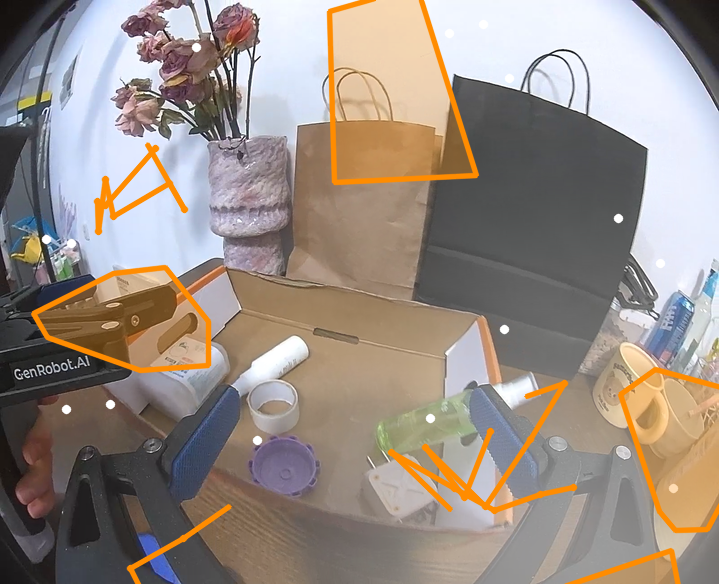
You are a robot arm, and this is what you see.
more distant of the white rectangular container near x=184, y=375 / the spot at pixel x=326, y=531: the white rectangular container near x=184, y=375
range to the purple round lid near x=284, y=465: 181 mm
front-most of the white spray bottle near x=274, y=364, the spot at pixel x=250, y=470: the spot at pixel x=250, y=470
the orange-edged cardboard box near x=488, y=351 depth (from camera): 227 mm
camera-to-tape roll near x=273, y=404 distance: 241 mm
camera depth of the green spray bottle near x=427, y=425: 178 mm
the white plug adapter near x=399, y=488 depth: 152 mm
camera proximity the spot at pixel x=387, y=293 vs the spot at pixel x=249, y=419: the spot at pixel x=249, y=419
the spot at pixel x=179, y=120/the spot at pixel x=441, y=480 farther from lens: the spot at pixel x=179, y=120
